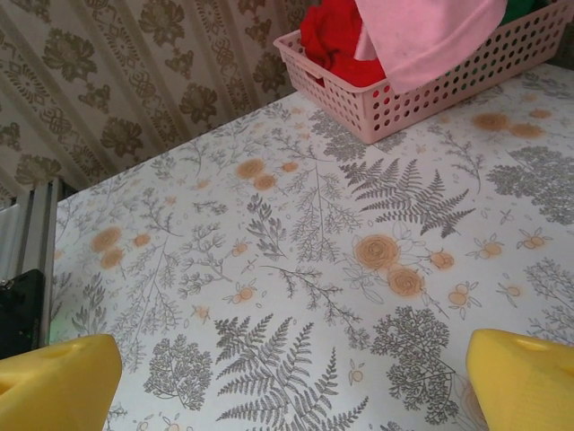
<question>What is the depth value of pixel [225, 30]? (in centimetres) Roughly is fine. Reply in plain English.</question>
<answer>Along the camera's viewing axis, pixel [225, 30] is 56 centimetres out.</answer>
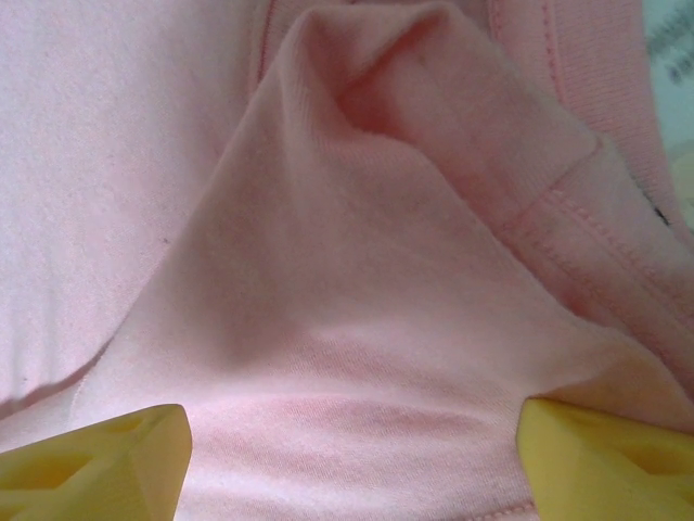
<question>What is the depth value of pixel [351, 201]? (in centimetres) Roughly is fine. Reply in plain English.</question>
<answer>Along the camera's viewing axis, pixel [351, 201] is 8 centimetres out.</answer>
